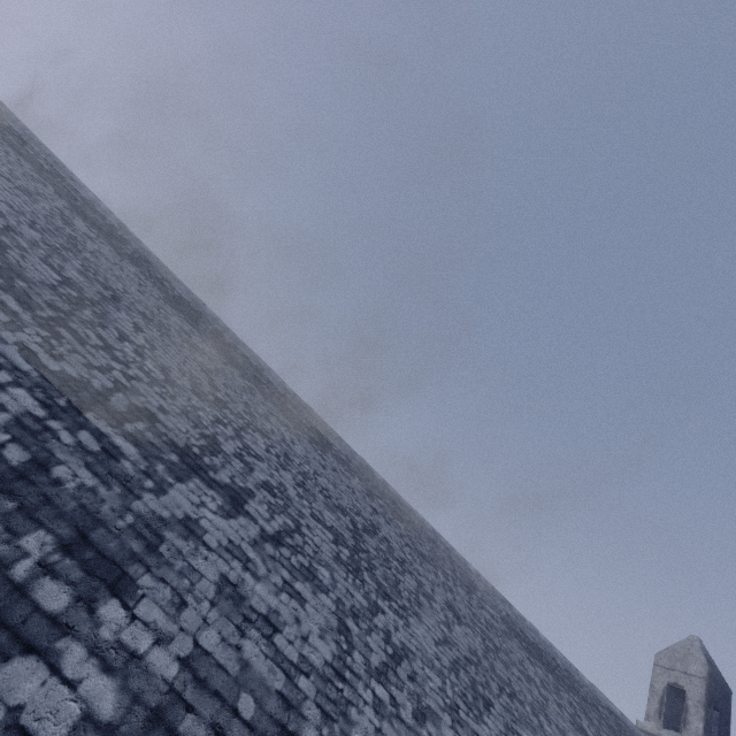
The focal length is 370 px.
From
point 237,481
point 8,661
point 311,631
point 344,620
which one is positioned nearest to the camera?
point 8,661

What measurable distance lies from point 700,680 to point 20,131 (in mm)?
26827

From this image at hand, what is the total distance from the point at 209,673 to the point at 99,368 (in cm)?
466

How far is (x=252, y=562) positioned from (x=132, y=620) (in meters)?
1.73

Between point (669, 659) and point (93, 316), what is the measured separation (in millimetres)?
20331

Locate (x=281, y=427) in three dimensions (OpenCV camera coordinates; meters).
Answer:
(-2.16, 1.47, 9.15)

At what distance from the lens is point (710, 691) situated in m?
11.8

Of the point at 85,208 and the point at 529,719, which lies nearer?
the point at 529,719

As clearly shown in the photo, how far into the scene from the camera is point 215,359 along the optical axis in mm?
9367

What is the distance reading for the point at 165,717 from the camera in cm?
324

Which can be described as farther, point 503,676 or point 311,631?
point 503,676

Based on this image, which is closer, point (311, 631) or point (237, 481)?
point (311, 631)

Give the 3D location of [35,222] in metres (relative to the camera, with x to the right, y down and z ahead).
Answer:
(-7.10, -3.10, 7.84)

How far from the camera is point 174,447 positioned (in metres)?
5.79

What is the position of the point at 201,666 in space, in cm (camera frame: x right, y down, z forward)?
(-169, 304, 375)

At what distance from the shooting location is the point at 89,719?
114 inches

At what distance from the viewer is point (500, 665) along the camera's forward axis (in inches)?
319

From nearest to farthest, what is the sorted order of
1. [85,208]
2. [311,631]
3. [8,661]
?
[8,661] < [311,631] < [85,208]

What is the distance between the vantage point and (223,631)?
4164mm

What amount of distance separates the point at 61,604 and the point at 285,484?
13.7 feet

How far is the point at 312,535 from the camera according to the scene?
6.69 meters

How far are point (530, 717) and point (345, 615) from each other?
16.7 feet

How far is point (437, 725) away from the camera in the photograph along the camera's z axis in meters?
5.45
